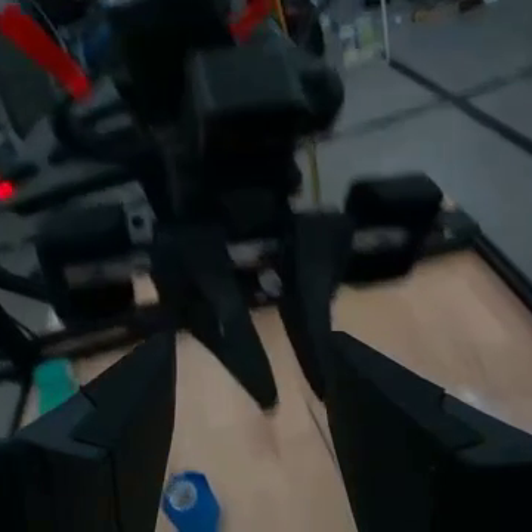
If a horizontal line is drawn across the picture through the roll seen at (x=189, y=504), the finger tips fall above it.
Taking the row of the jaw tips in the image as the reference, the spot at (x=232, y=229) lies above it.
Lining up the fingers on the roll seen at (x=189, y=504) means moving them 2cm to the left and 34cm down.
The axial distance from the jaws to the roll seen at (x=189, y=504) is 28cm.
